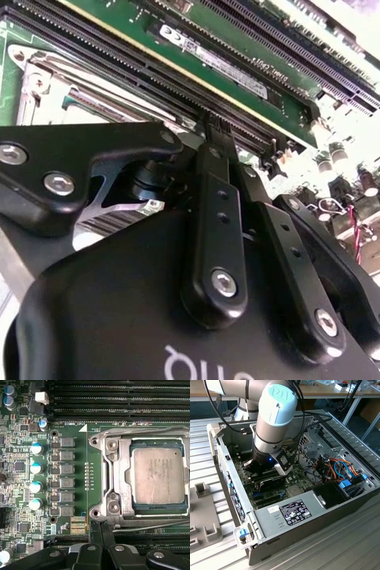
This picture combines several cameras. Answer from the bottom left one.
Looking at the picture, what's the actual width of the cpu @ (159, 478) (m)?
0.040 meters
